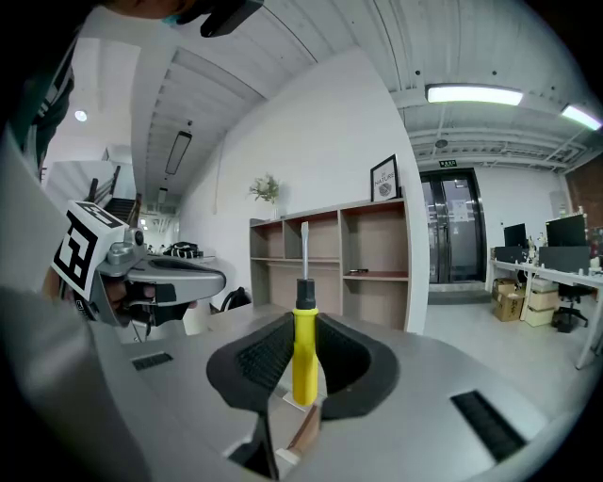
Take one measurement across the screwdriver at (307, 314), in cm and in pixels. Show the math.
Real span ≈ 1.9 cm
Edges: (293, 314), (317, 314)
Span in the image = 317 − 293 = 24 px
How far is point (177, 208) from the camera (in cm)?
375.1
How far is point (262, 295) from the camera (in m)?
0.988
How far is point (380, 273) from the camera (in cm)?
56.9
